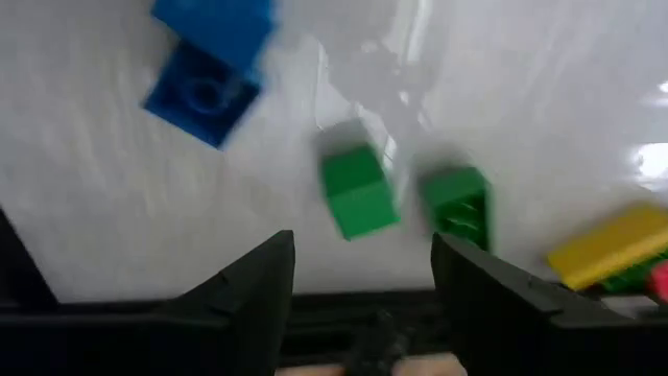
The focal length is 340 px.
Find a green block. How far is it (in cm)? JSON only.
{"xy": [358, 204], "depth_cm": 15.2}
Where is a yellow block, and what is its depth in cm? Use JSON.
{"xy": [612, 245], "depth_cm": 22.6}
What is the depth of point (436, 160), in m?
0.180
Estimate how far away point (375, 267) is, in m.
0.229
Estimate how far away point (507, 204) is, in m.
0.210
